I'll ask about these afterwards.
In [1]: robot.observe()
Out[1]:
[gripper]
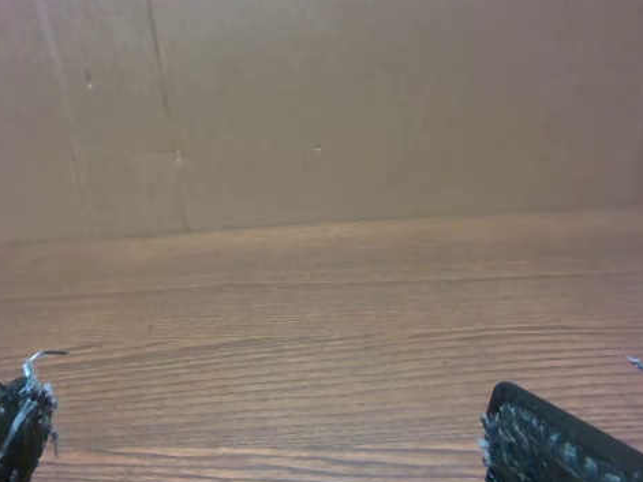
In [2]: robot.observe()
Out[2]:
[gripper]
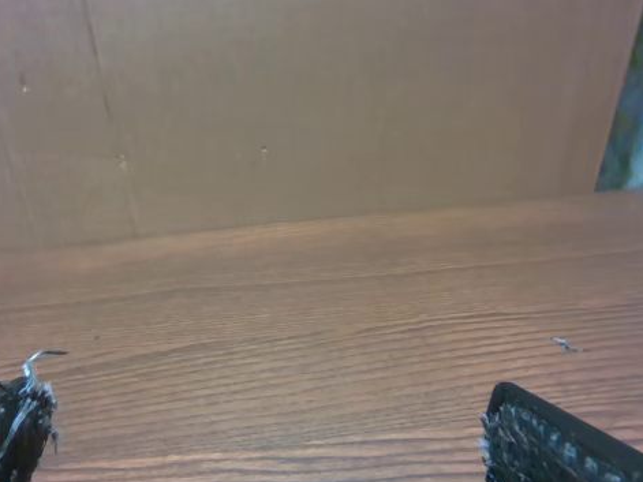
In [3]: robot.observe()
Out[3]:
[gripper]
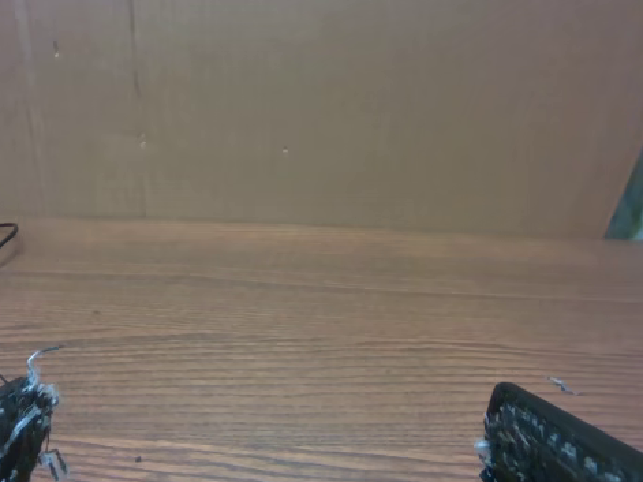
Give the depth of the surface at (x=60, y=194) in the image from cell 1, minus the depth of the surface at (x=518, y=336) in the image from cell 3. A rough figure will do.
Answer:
17 cm
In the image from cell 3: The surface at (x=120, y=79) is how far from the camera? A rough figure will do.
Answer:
54 cm
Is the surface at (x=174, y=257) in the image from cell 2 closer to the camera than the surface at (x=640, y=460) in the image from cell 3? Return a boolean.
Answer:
False
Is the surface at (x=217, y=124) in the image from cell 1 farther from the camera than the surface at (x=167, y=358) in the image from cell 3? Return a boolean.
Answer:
True
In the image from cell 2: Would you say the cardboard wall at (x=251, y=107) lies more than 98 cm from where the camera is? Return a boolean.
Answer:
False
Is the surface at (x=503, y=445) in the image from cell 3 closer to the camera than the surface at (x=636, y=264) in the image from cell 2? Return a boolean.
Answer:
True
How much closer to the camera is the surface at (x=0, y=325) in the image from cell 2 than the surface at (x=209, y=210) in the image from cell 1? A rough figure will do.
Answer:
20 cm
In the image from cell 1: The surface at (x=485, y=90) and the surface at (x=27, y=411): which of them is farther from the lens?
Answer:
The surface at (x=485, y=90)
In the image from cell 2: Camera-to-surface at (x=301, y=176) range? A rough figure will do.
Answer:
61 cm
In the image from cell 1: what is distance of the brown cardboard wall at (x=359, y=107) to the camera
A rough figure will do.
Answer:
57 cm
